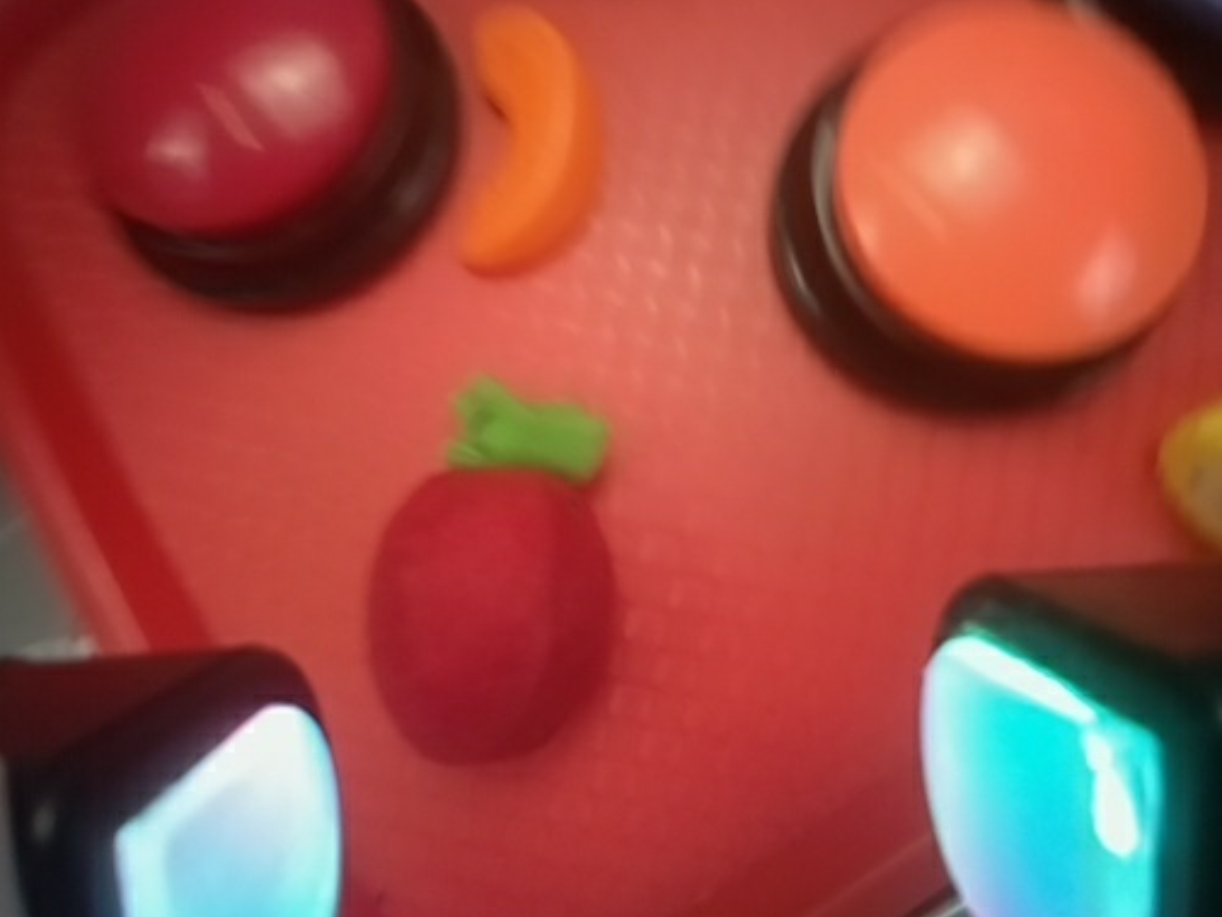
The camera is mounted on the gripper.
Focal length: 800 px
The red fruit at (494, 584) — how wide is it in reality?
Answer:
Approx. 4.3 cm
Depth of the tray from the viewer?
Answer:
Approx. 16.3 cm
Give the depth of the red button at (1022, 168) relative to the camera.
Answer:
Approx. 14.4 cm
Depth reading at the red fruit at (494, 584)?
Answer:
Approx. 13.5 cm
